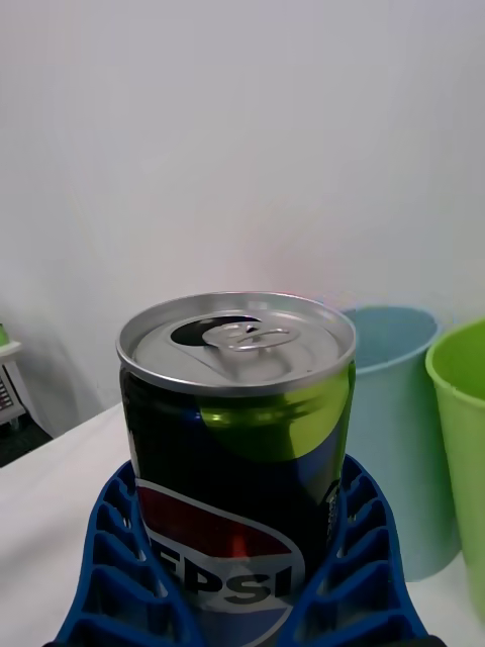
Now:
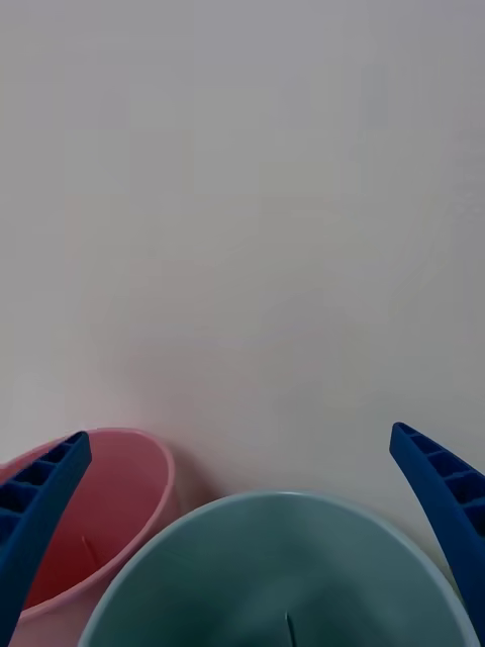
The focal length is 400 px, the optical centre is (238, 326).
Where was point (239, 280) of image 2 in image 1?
[331, 195]
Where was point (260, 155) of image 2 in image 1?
[340, 127]
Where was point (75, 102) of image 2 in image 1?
[240, 114]
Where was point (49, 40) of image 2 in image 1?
[227, 84]
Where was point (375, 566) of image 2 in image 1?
[408, 333]
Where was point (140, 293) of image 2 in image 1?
[275, 215]
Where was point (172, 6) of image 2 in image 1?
[294, 61]
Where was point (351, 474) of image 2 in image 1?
[397, 297]
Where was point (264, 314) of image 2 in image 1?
[345, 212]
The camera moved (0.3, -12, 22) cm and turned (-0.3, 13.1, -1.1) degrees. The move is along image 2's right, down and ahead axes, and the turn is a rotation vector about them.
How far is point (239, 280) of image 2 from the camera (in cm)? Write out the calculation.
Match in image 1: (331, 195)
Lens distortion: small
With the camera's turn undone = (331, 195) rotated by (0.3, -13.1, 1.1) degrees = (240, 197)
Disparity in y = 197 − 280 = -83 px
Pixels from centre = 197 − 326 = -129 px
Depth = (focal length × move down − pixels from centre × move ahead) / disparity = (400 × (-12) − (-129) × 22) / (-83) = (-4800 − (-2838)) / (-83) = -1962 / (-83) = 23.6 cm
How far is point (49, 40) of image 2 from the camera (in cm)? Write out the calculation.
Match in image 1: (227, 84)
Lens distortion: too large to triangulate
Depth by eye ≈ 24.9 cm
